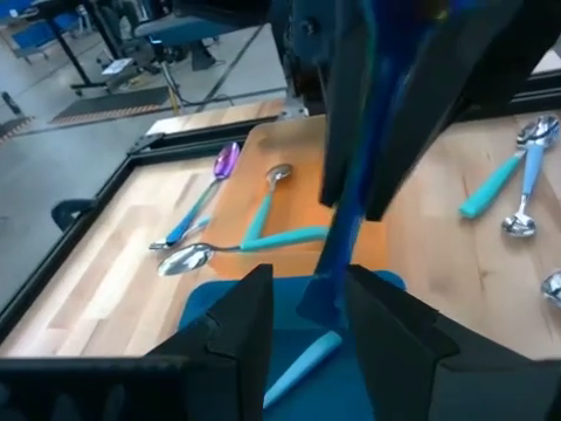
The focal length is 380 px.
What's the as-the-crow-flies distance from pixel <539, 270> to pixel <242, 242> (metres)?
approximately 0.30 m
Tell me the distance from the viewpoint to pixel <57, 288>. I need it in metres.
approximately 0.50 m
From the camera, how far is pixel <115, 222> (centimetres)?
approximately 58 cm
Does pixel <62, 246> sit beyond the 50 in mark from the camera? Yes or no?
no
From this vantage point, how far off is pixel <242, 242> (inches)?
approximately 18 in
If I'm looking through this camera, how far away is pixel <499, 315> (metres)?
approximately 0.31 m
